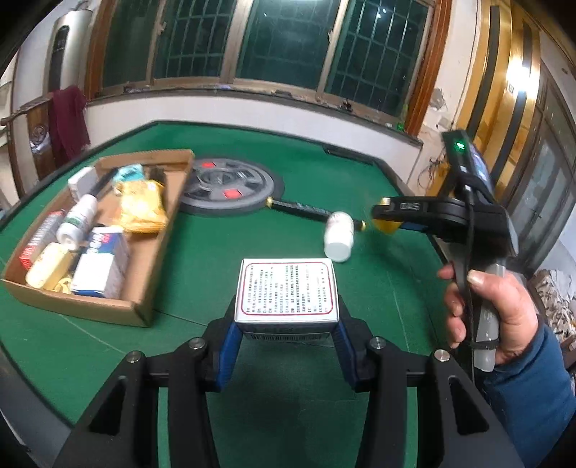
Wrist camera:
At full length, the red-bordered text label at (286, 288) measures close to 4 cm.
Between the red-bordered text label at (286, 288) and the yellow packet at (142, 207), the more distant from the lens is the yellow packet.
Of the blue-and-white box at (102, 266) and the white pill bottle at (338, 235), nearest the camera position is the blue-and-white box.
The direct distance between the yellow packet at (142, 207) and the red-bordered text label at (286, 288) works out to 19 cm.
